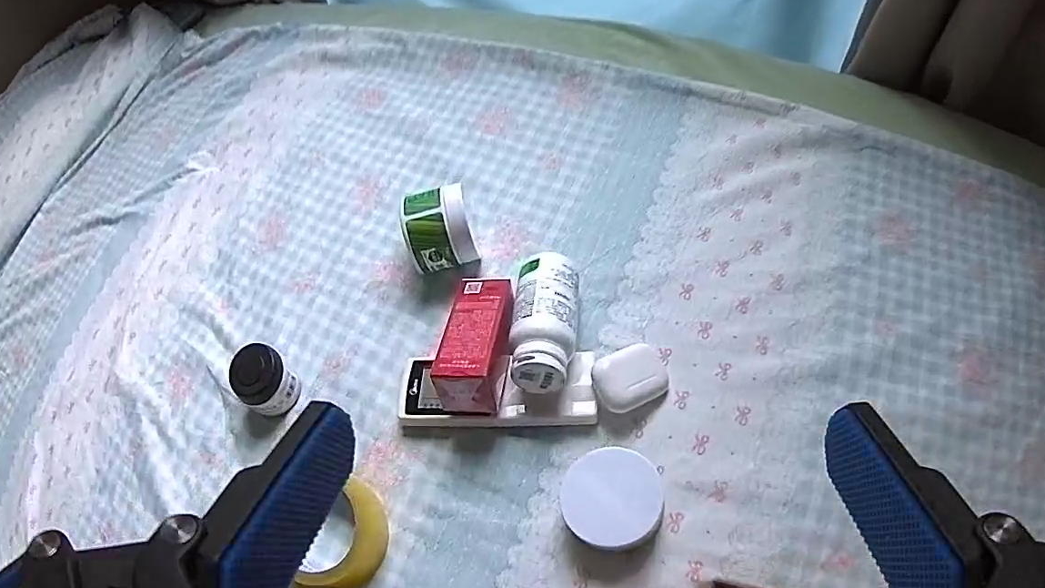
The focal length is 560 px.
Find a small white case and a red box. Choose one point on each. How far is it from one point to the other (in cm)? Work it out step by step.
Small white case: at (628, 376), depth ≈ 40.0 cm
Red box: at (467, 372), depth ≈ 36.6 cm
Difference across the image ≈ 11.2 cm
Depth difference = 40.0 - 36.6 = 3.4 cm
Distance = √(difference across the image² + depth difference²) = √(11.2² + 3.4²) = 11.7 cm
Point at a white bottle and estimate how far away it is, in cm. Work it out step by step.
Position in the image: (547, 286)
Edges: (512, 320), (576, 325)
Size in the image = √((576 - 512)² + (325 - 320)²) = 64 px
Physical size ≈ 4.6 cm
Distance from the camera = focal length × physical size / size in the image = 560 × 4.6 / 64 = 40.2 cm
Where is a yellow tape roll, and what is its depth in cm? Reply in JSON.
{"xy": [356, 569], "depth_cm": 32.5}
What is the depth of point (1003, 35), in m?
0.490
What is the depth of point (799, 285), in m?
0.457
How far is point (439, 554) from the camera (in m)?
0.354
